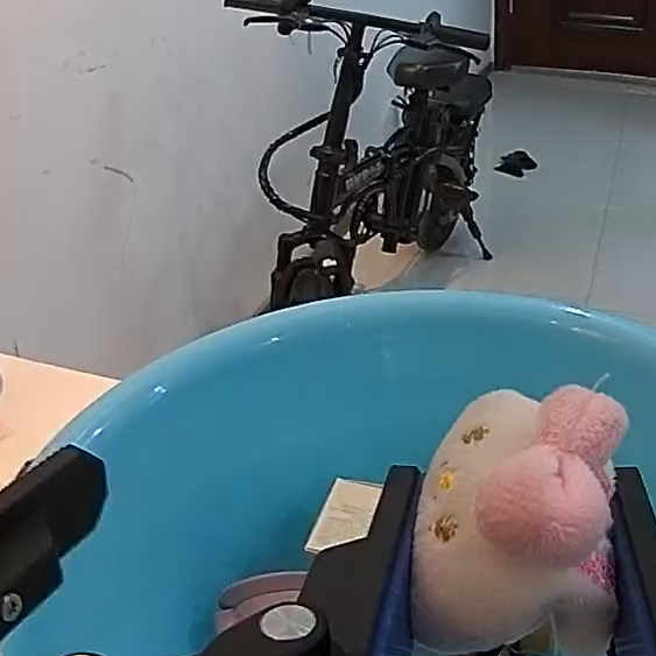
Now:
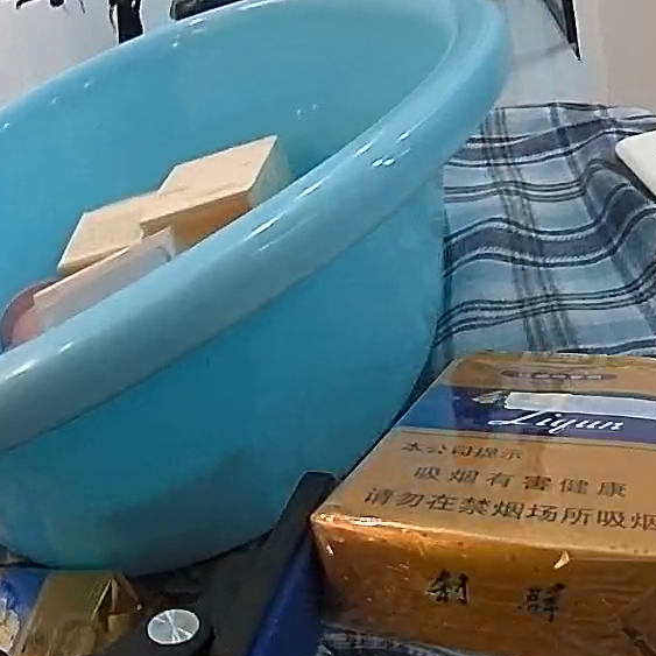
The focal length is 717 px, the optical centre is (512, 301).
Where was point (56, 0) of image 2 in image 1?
[284, 29]
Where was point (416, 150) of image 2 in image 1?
out of view
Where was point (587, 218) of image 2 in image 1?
out of view
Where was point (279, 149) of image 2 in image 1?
hidden
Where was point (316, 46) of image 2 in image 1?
[651, 410]
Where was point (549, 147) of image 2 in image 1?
out of view
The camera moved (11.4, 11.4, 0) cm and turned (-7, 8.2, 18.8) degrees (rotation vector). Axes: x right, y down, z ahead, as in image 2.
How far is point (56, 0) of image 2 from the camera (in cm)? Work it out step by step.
Same point in image 1: (284, 29)
Lens distortion: too large to triangulate
Depth by eye: about 101.4 cm
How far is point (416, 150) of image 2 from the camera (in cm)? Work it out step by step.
Same point in image 1: out of view, so can't triangulate
Depth by eye: about 14.5 cm
